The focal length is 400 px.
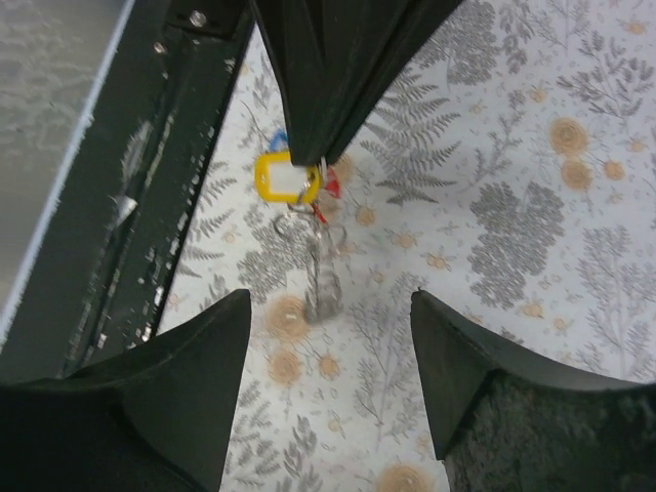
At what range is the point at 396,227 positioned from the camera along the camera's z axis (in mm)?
375

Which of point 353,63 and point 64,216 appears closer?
point 353,63

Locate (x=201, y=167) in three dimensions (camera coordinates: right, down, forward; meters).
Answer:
(-0.124, -0.079, 0.382)

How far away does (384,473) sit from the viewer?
0.331 m

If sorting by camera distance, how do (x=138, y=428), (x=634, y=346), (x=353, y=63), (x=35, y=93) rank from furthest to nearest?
(x=35, y=93) → (x=634, y=346) → (x=353, y=63) → (x=138, y=428)

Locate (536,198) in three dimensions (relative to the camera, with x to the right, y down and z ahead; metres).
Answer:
(0.197, -0.050, 0.384)

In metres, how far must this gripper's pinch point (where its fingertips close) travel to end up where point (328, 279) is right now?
0.214

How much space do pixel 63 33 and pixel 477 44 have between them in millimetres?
427

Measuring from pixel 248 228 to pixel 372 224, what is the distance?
11.5cm

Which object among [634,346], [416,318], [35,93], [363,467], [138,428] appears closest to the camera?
[138,428]

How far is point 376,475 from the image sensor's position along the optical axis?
33.1cm

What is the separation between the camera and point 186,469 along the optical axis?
87 millimetres

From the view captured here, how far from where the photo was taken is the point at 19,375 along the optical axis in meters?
0.336

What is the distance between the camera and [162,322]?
352 mm

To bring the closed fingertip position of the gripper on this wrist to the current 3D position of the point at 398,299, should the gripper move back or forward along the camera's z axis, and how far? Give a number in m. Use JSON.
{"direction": "forward", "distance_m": 0.212}

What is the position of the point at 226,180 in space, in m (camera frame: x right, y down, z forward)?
(-0.100, -0.066, 0.380)

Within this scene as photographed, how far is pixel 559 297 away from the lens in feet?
1.197

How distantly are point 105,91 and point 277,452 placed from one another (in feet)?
1.234

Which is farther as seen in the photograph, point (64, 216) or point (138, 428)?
point (64, 216)

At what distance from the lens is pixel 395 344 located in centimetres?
35.3

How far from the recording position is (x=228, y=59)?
405mm

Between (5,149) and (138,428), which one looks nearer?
(138,428)

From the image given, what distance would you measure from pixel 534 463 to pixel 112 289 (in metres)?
0.371

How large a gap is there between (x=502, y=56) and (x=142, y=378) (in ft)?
1.520

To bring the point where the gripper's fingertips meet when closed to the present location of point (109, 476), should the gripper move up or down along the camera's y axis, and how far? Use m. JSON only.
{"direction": "down", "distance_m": 0.017}

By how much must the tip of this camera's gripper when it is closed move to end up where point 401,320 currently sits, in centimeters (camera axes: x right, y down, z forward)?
(6.3, 4.3, 20.8)

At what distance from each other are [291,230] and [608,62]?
1.236ft
